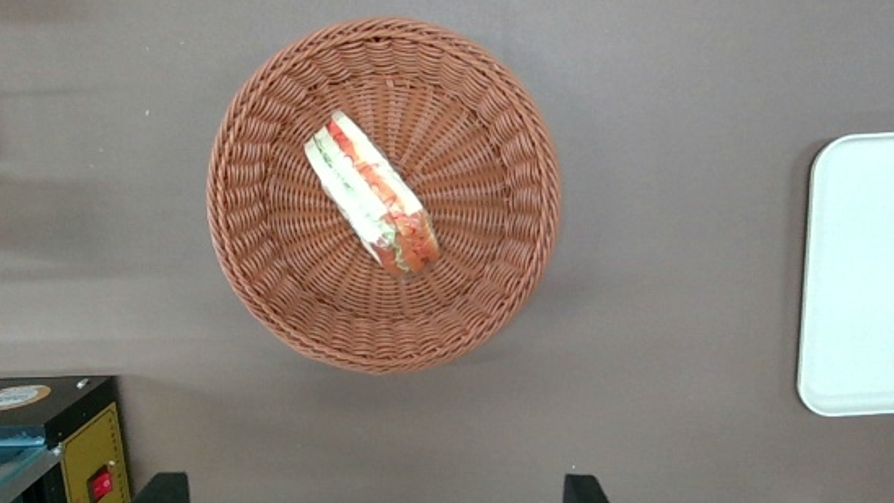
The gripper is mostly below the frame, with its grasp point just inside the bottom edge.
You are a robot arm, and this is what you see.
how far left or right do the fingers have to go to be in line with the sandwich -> 1.1 in left.
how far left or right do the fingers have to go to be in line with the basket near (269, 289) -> 4.9 in left.
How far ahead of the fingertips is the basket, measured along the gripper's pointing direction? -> Roughly 15.5 in.
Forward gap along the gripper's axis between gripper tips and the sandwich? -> Roughly 12.6 in.
